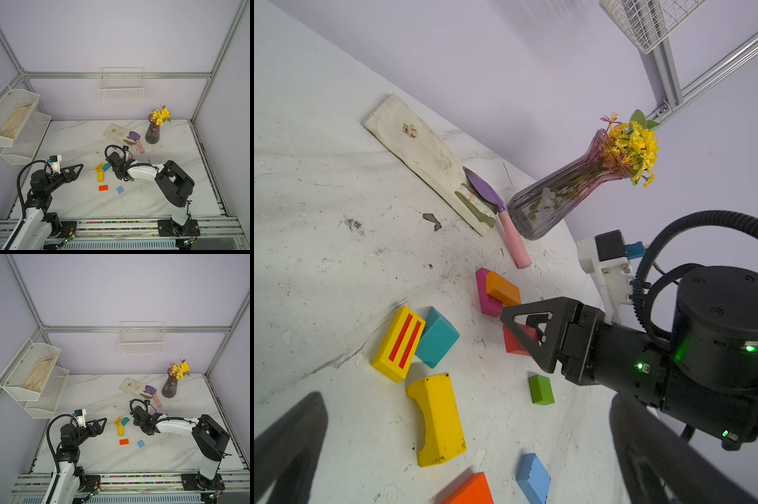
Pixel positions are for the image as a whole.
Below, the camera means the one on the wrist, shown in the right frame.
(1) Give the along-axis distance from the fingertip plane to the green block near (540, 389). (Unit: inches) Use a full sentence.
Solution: In the gripper's forward direction, the gap from the tips to the green block near (540, 389) measures 7.3 in.
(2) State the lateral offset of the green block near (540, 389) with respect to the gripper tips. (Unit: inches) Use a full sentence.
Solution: In the left-right direction, the green block near (540, 389) is displaced from the claw by 3.6 in right.
